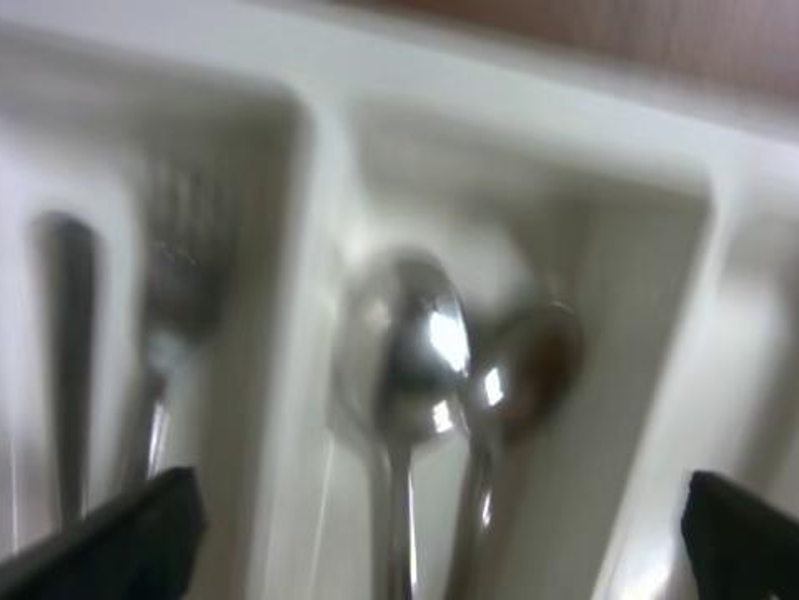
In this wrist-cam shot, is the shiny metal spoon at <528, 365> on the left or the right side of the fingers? right
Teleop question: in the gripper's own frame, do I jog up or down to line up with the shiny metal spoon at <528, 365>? down
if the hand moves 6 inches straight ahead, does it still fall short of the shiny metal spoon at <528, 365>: nope
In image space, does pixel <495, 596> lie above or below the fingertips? below
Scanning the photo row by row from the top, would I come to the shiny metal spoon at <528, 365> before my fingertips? yep
